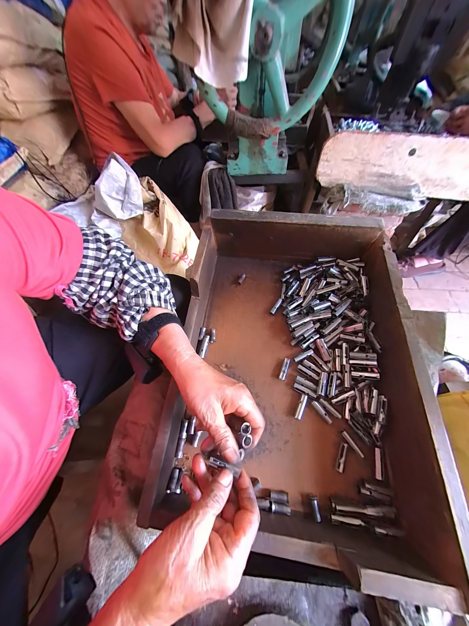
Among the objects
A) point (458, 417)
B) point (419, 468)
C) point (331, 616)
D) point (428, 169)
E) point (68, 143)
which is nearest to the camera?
point (331, 616)

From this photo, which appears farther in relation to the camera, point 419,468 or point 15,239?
point 419,468

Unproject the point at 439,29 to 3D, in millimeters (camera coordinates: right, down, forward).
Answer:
(669, -922, 645)

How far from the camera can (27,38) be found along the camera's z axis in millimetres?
618

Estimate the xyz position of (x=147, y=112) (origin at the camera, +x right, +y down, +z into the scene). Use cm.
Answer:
(-27.7, -63.9, 63.2)

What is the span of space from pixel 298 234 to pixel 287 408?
303 mm

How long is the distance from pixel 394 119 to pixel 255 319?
43.54 inches

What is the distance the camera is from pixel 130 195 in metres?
0.595

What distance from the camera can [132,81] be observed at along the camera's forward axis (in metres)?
0.616

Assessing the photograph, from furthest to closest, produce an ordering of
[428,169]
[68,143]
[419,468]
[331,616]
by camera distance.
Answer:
[68,143] → [428,169] → [419,468] → [331,616]

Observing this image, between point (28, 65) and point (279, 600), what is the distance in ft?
4.739

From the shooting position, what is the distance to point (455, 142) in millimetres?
541

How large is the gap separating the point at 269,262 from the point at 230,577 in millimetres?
440

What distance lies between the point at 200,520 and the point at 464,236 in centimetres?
117.1

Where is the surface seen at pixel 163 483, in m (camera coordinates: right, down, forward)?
(-0.097, 0.231, 0.269)

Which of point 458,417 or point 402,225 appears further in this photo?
point 402,225

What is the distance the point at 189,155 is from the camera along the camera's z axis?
29.27 inches

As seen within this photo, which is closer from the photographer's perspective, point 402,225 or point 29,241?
point 29,241

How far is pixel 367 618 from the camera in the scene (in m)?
0.194

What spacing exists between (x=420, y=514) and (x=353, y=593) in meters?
0.112

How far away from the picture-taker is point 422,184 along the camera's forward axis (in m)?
0.626

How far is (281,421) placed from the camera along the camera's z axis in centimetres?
30.9

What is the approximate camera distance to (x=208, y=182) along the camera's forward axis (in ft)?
2.444
